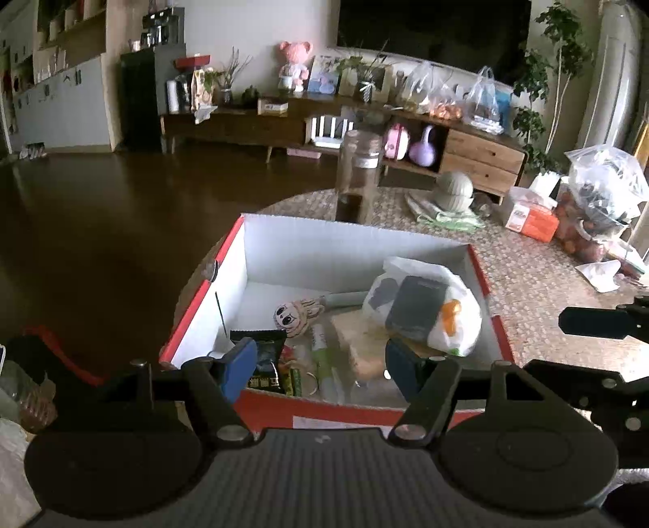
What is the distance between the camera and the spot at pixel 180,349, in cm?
The camera is 21.5 centimetres from the spot at pixel 180,349.
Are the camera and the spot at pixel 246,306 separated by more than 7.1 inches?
Yes.
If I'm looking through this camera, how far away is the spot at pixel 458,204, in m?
Close to 0.576 metres.
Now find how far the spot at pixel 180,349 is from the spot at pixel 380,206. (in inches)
Looks like 19.7 inches.
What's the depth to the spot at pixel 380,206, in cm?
Somewhere near 61.3 centimetres.
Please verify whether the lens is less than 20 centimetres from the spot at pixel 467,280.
No.
